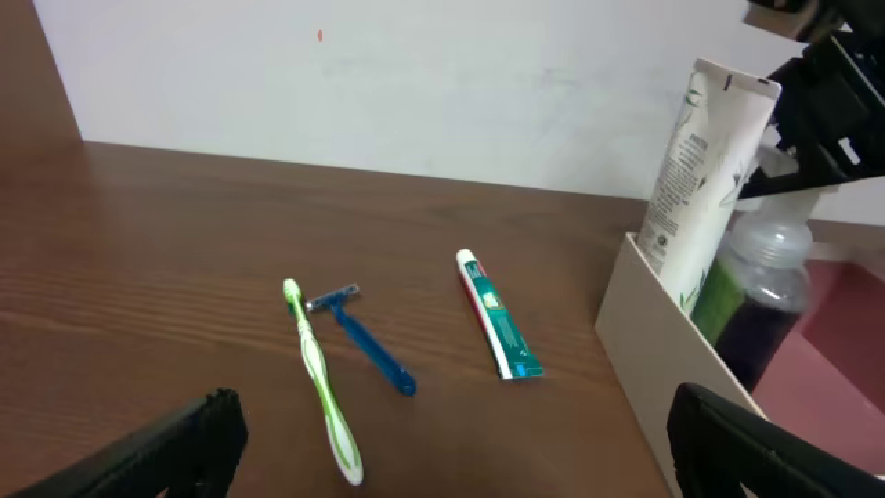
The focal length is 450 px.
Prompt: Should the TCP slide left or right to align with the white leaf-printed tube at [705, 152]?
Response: right

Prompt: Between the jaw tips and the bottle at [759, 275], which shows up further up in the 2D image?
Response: the bottle at [759, 275]

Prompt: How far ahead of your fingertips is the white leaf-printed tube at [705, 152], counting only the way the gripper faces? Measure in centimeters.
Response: 18.5 centimeters

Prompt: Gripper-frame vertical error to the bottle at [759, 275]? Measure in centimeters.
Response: down by 6.0 centimeters

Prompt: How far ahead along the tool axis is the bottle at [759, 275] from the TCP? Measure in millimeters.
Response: 164 millimeters

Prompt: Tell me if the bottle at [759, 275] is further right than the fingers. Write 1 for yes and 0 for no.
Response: 1

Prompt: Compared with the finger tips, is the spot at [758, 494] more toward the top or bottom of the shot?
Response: bottom

